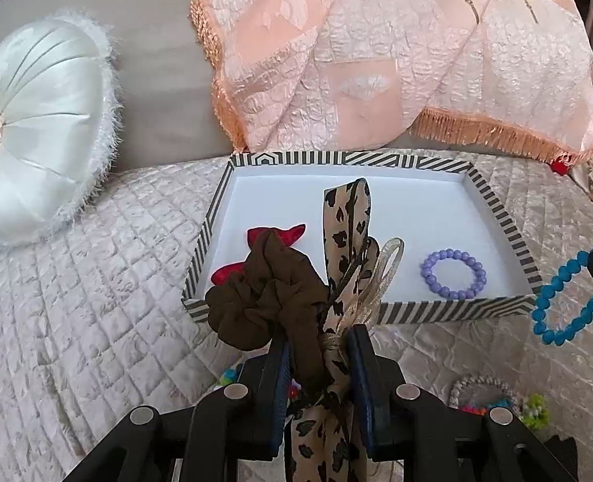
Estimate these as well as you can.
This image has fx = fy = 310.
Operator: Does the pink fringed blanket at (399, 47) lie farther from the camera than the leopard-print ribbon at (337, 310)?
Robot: yes
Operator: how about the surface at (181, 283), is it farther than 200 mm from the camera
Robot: yes
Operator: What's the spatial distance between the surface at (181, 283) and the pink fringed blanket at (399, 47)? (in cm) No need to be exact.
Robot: ~42 cm
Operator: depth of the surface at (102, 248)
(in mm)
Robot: Its depth is about 339 mm.
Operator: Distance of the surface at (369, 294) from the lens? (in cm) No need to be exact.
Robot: Looks like 13 cm.
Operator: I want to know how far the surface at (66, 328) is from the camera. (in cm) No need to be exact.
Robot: Around 26 cm.
